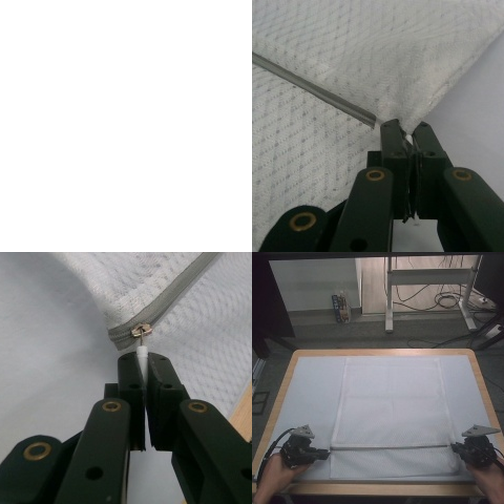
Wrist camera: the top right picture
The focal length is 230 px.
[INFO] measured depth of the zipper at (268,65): 160 mm
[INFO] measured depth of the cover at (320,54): 160 mm
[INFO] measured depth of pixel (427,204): 76 mm
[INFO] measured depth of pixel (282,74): 155 mm
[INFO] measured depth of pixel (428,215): 76 mm
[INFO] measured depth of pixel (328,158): 117 mm
